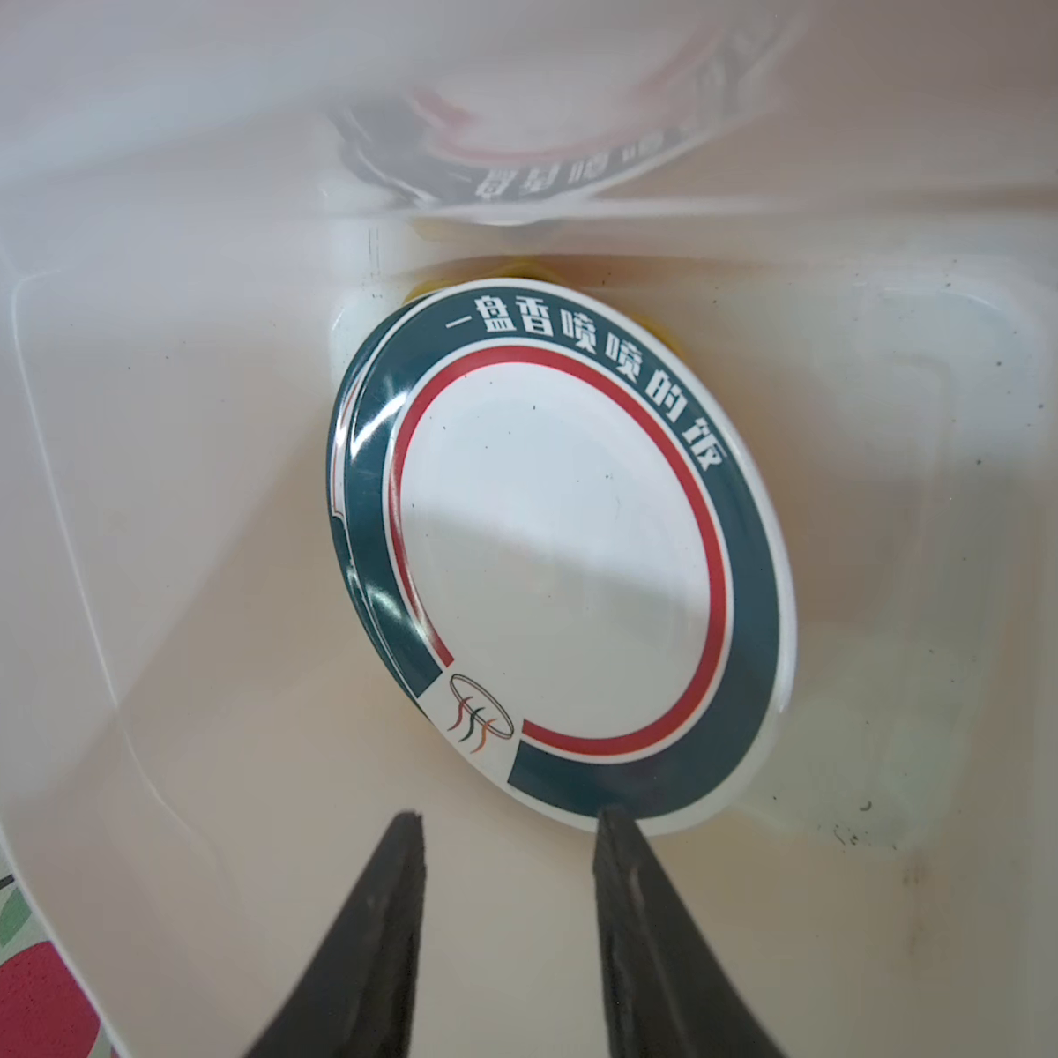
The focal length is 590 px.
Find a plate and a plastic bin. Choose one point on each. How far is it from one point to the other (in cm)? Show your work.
Plate: pixel (560, 545), depth: about 19.7 cm
Plastic bin: pixel (983, 255), depth: about 14.7 cm
Offset across the image: about 12.2 cm
Depth offset = 19.7 - 14.7 = 5.0 cm
Distance = sqrt(offset across the image^2 + depth offset^2) = sqrt(12.2^2 + 5.0^2) = 13.2 cm
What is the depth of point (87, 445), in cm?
22.7
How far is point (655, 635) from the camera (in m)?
0.180
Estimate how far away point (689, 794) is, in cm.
18.2
